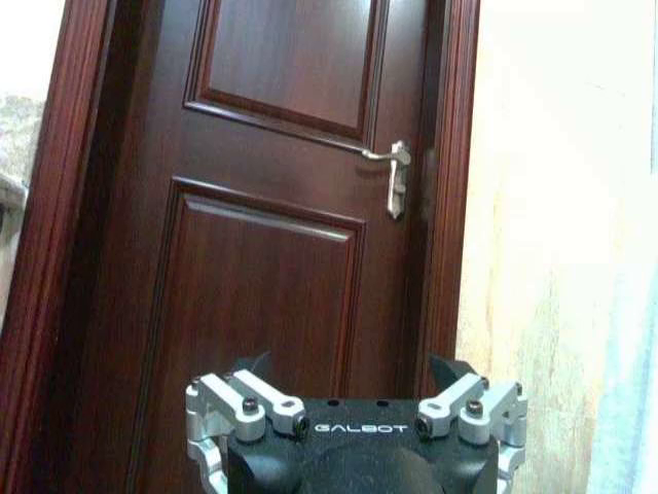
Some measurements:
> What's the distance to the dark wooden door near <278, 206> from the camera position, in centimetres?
approx. 77.6 cm
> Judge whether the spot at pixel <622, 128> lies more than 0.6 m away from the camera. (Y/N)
Y
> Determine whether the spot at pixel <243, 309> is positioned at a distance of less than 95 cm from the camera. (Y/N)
Y
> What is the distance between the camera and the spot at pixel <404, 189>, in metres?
approx. 0.818 m
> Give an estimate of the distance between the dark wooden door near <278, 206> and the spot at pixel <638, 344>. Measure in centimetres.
approx. 88.2 cm
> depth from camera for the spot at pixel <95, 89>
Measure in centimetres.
approx. 63.9 cm
